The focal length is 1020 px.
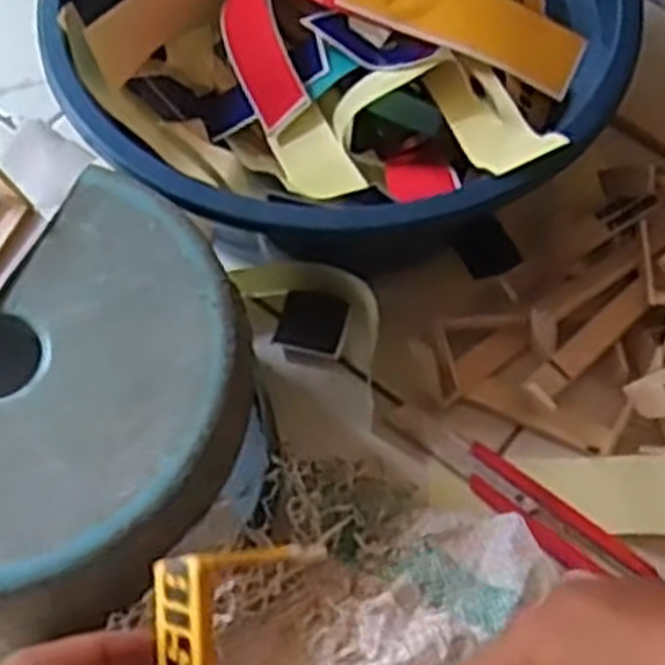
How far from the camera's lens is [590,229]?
656 mm

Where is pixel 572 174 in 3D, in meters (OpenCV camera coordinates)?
(0.156, -0.103, 0.669)

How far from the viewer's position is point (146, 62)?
2.203 feet

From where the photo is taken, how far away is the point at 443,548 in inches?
21.22

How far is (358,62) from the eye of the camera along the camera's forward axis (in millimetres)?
638

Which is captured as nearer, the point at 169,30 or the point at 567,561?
the point at 567,561

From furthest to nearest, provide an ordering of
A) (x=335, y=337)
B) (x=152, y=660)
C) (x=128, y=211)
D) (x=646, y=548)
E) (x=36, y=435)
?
(x=335, y=337), (x=646, y=548), (x=128, y=211), (x=36, y=435), (x=152, y=660)

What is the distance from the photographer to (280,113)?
653mm

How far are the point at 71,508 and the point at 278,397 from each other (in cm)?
21.6

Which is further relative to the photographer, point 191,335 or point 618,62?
point 618,62

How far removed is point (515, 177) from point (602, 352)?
0.466 ft

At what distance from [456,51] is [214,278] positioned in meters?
0.234

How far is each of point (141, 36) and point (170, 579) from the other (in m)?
0.443

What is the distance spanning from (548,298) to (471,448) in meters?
0.109

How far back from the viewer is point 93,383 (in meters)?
0.470

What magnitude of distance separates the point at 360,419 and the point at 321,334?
0.211 feet

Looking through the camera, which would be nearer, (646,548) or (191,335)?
(191,335)

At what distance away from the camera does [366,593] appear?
1.673 ft

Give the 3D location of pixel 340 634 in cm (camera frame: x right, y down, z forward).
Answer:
(0.4, 14.1, 48.7)

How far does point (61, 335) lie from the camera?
0.482 meters

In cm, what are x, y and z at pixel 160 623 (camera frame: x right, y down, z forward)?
(-5.3, 9.0, 31.9)

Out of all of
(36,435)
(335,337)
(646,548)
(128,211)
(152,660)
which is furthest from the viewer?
(335,337)

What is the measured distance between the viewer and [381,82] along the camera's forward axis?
625 millimetres
